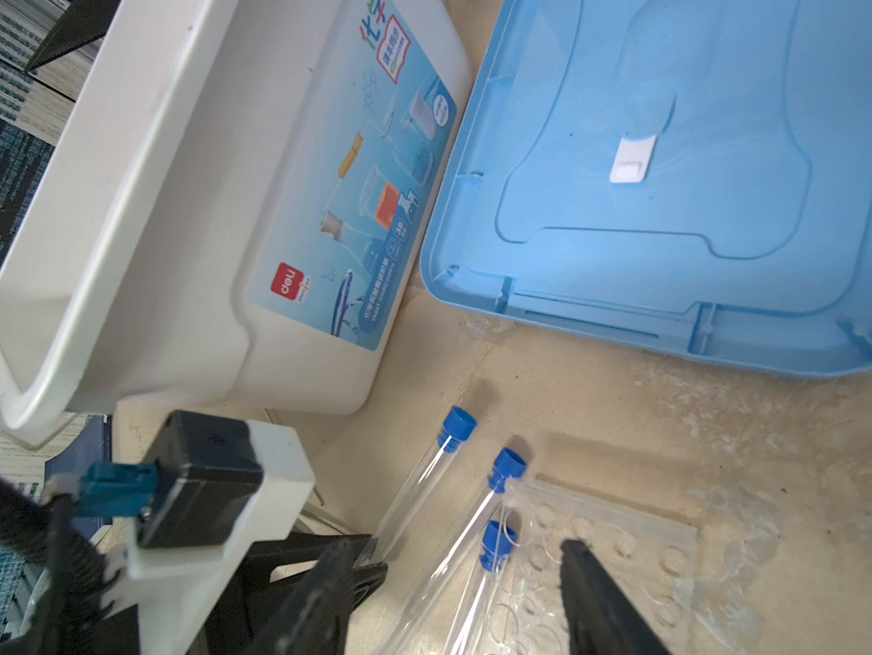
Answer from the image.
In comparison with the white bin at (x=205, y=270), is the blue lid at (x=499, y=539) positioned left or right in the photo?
right

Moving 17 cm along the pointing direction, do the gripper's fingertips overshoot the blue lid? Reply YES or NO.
YES.

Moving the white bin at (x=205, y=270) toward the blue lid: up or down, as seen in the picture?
down

